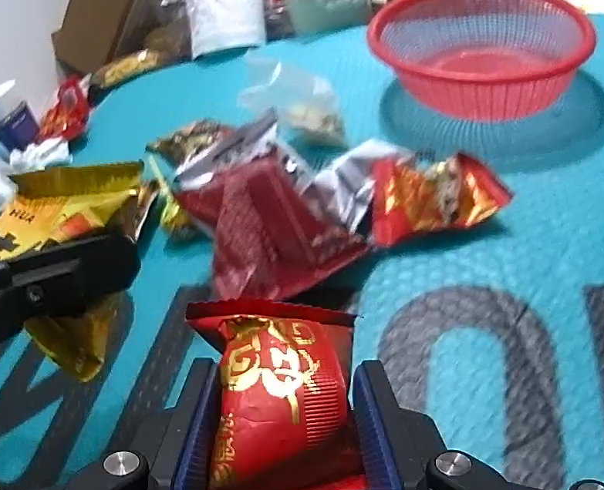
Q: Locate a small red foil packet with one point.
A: <278, 407>
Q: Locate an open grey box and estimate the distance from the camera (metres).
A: I can't find the open grey box in this picture.
